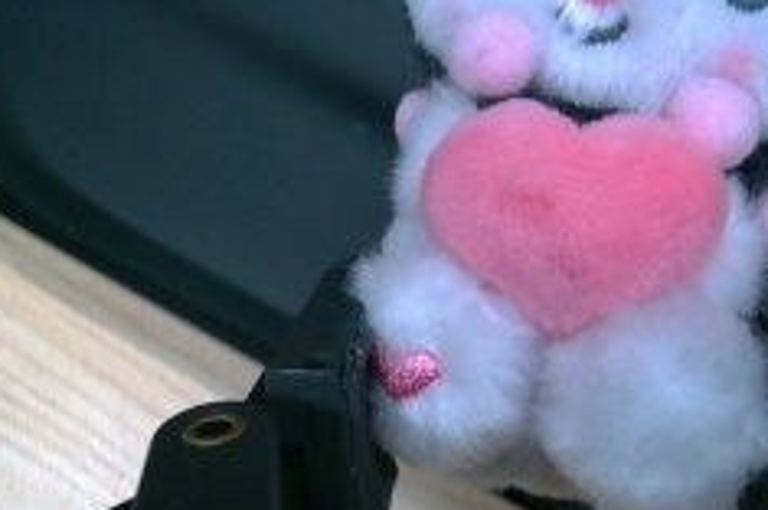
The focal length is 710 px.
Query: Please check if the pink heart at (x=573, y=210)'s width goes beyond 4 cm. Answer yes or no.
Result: No
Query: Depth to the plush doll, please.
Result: About 6.8 cm
